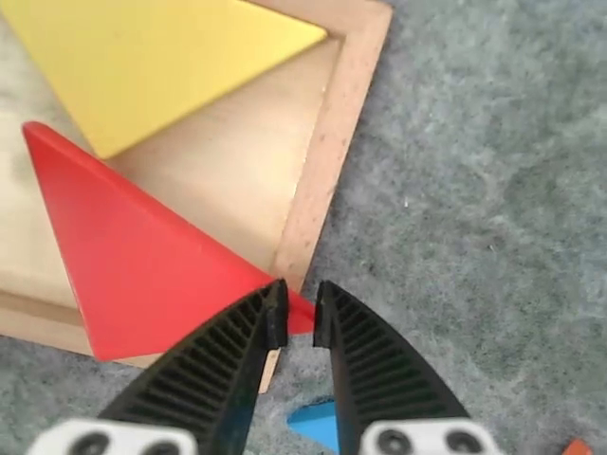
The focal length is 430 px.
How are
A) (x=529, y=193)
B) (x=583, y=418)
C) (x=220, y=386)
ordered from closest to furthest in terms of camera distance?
(x=220, y=386)
(x=529, y=193)
(x=583, y=418)

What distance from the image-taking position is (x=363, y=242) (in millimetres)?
133

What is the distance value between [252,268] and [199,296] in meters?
0.017

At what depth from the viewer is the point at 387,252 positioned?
0.440ft

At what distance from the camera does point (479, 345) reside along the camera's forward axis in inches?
5.68

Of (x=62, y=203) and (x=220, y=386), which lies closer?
(x=220, y=386)

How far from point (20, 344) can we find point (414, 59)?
0.153m

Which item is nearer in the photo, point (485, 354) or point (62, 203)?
point (62, 203)

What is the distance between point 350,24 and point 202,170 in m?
0.057

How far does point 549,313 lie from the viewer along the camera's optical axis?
0.461ft

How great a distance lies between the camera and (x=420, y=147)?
0.124 meters

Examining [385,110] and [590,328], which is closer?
[385,110]

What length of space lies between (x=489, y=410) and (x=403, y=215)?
0.080 metres

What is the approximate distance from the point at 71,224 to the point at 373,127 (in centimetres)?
8.6

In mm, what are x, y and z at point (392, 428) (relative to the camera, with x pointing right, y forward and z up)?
(14, 73, -34)

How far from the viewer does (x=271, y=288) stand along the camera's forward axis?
117 mm

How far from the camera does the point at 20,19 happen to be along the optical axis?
0.105m

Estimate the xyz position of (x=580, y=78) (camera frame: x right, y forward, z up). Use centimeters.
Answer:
(7.4, 11.9, 4.2)

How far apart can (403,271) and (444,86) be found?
5.6cm

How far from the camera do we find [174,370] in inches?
3.44

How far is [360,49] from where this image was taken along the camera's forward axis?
114mm

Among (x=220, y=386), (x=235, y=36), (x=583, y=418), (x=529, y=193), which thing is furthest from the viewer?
(x=583, y=418)

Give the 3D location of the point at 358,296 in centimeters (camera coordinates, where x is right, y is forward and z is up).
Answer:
(1.5, 13.9, -2.2)
